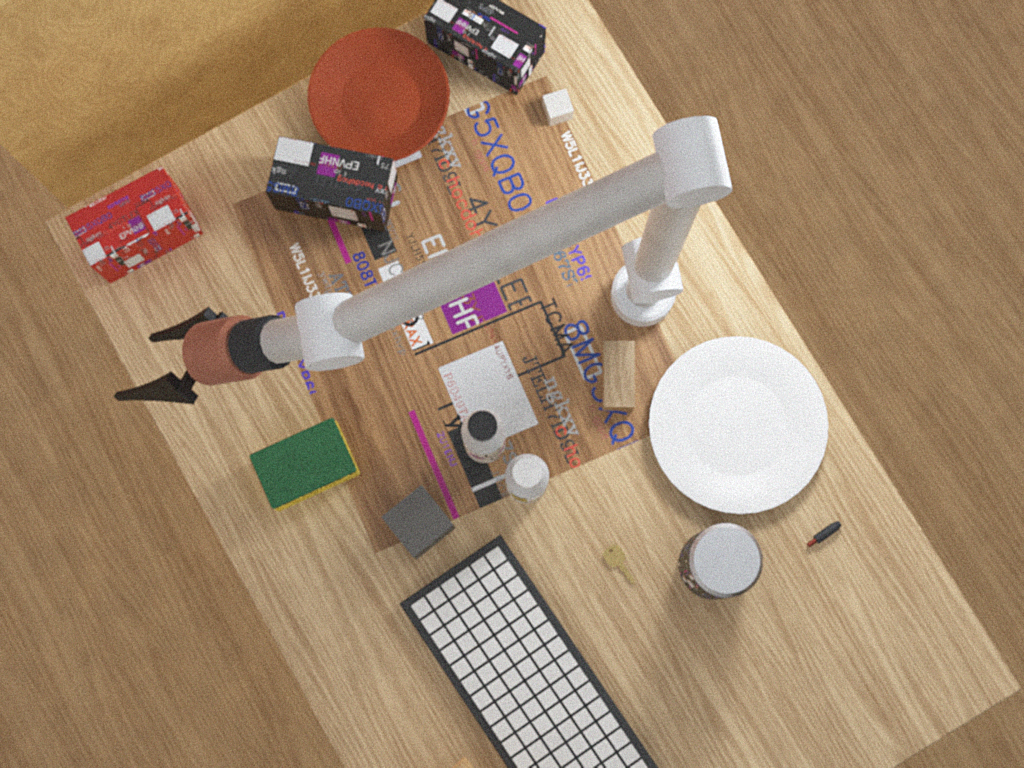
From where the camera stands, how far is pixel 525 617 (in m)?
1.555

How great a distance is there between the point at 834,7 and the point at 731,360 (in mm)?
1297

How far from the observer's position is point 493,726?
1.536 m

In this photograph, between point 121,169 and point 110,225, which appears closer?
point 110,225

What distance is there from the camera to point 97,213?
5.122ft

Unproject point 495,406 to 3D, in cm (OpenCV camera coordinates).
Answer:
(-1.8, 2.5, 160.6)

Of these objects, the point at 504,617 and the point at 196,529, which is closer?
the point at 504,617

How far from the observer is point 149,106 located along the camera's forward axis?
1.837m

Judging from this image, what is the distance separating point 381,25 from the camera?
6.522 ft

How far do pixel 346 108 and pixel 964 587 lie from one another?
142.7 centimetres

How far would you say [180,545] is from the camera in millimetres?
2507

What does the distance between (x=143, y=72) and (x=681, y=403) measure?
29.53 inches

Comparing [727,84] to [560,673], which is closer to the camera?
[560,673]

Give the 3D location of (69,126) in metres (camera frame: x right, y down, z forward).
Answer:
(-0.533, -0.310, 1.771)

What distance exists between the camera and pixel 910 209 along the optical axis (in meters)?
2.604

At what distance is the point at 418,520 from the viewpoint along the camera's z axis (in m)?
1.532

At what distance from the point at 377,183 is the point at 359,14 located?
0.439 metres
